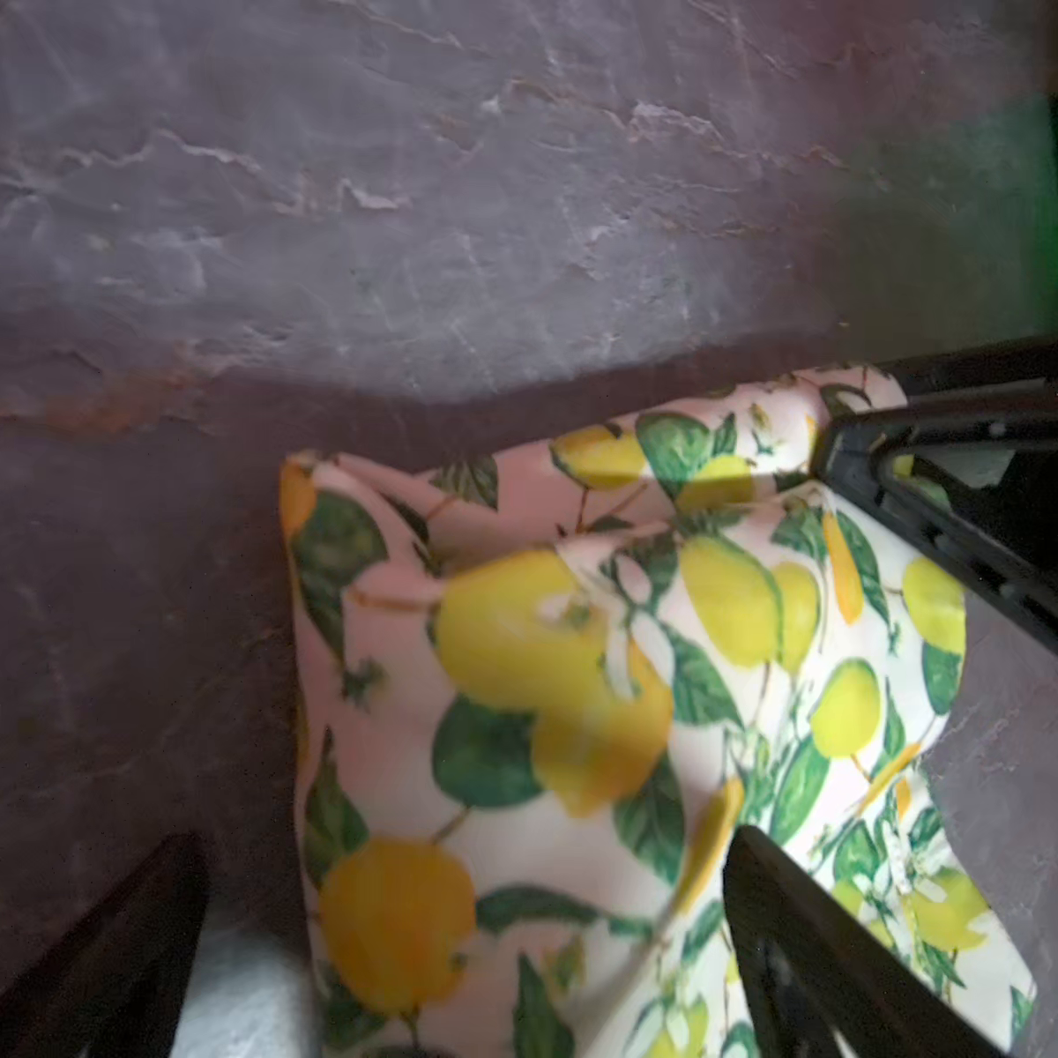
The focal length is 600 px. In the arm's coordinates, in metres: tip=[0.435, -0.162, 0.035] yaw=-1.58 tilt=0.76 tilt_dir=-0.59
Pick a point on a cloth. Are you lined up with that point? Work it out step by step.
Cloth: at (584, 686)
Going straight down, the gripper lands at: (458, 869)
Gap right in the image: about 0.010 m
Gap up in the image: about 0.027 m
Image right, in the arm's axes = (cos(yaw), sin(yaw)) = (cos(-1.58), sin(-1.58)) = (-0.009, -1.000)
Image up, in the arm's axes = (-sin(yaw), cos(yaw)) = (1.000, -0.009)
Move = gap right * image right + gap up * image up = 0.010 * (-0.009, -1.000) + 0.027 * (1.000, -0.009) = (0.027, -0.010) m
Goal = tip + move = (0.435, -0.162) + (0.027, -0.010) = (0.462, -0.172) m
Distance to move = sqrt(0.027^2 + (-0.010)^2) = 0.029 m
Lined up (within 0.02 m)? 0.029 >= 0.02, so no
